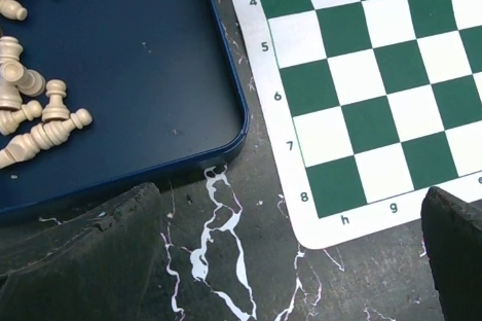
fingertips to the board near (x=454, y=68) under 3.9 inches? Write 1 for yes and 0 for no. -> 0
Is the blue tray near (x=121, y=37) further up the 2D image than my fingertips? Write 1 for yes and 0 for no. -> 1
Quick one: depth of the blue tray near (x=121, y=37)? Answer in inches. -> 12 inches
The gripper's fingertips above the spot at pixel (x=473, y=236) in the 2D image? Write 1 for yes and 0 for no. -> 1
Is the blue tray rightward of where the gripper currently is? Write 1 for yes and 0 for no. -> 0
